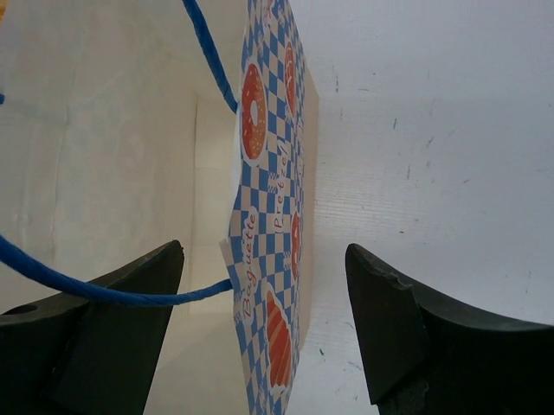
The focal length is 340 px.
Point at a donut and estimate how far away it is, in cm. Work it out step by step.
Location: (254, 107)
Endpoints: (254, 63), (254, 159)
Apparent span = 159 − 63 = 96 px
Actual span ≈ 4.6 cm
Depth = focal length × actual span / apparent span = 340 × 4.6 / 96 = 16.3 cm
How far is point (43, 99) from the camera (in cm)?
18.2
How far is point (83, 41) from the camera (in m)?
0.200
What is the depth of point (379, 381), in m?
0.100
